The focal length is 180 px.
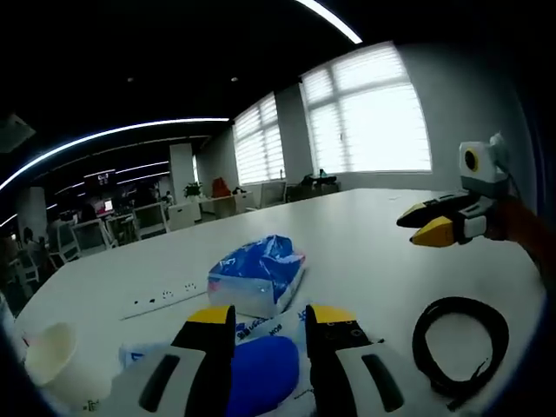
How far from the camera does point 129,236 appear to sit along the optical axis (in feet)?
8.814

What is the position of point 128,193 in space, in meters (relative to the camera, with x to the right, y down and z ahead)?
(-4.471, -0.851, 4.304)

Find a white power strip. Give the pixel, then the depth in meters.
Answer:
[165,297], 0.245 meters

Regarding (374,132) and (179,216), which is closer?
(374,132)

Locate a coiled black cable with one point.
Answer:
[461,342]

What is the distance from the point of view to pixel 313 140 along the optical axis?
2642 mm

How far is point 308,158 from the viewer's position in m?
2.749

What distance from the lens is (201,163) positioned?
19.035 ft

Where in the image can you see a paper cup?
[49, 352]

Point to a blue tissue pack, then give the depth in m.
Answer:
(257, 274), 0.199 m

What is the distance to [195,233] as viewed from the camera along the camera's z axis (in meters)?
0.665

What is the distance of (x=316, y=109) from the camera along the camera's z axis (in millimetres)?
2408

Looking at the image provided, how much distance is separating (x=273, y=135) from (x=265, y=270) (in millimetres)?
3565

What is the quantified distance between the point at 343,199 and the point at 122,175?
6045 mm

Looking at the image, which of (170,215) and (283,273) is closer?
(283,273)

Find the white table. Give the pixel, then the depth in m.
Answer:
(365,252), 0.328 m

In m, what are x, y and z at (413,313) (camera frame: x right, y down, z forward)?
(0.158, 0.104, 0.144)

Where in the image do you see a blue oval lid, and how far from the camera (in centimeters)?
[261, 369], 10.7 centimeters

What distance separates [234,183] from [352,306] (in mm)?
4947

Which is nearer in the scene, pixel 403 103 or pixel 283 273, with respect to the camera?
pixel 283 273

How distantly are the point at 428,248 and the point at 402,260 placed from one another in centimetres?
8.6

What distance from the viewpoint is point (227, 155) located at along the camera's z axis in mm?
4904

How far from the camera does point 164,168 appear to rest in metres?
5.040
